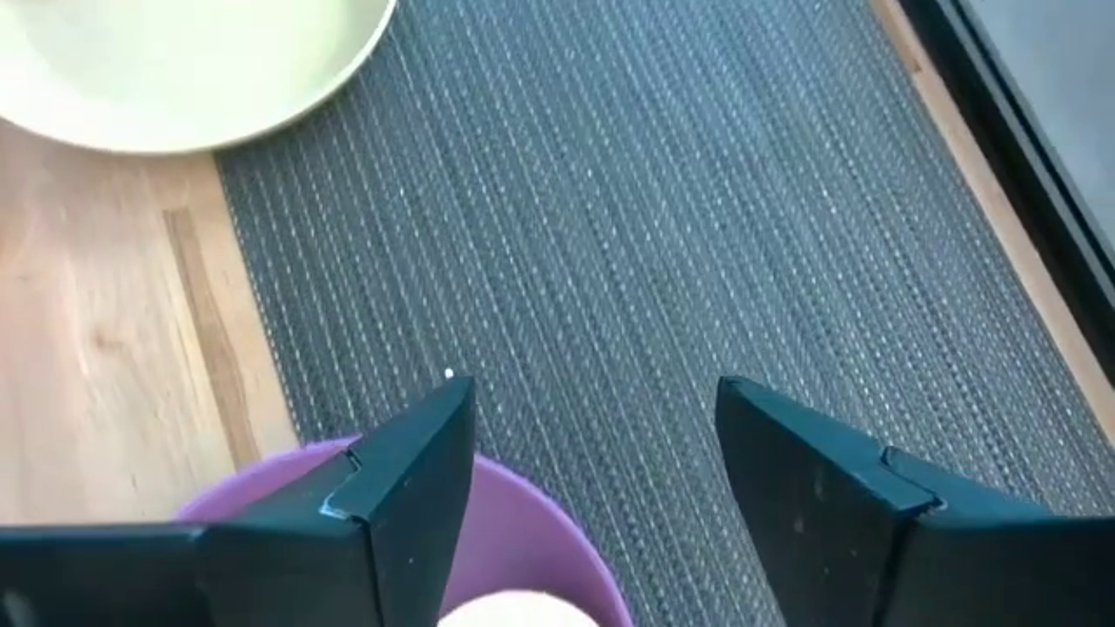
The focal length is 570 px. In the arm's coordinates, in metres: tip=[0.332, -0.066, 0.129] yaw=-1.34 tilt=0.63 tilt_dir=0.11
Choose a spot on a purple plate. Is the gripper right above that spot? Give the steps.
Purple plate: pixel (523, 505)
Where the gripper would land: (549, 441)
Error right in the picture ≈ -0.012 m
Error up in the picture ≈ -0.025 m
Picture right, in the arm's axes = (cos(yaw), sin(yaw)) = (cos(-1.34), sin(-1.34)) = (0.229, -0.973)
Picture up, in the arm's axes = (-sin(yaw), cos(yaw)) = (0.973, 0.229)
Move = error right × picture right + error up × picture up = -0.012 × (0.229, -0.973) + (-0.025) × (0.973, 0.229) = (-0.027, 0.006) m
Goal = tip + move = (0.332, -0.066) + (-0.027, 0.006) = (0.305, -0.060) m
Distance to move = √((-0.027)² + 0.006²) = 0.028 m
Lined up (within 0.02 m)? 0.028 ≥ 0.02, so no
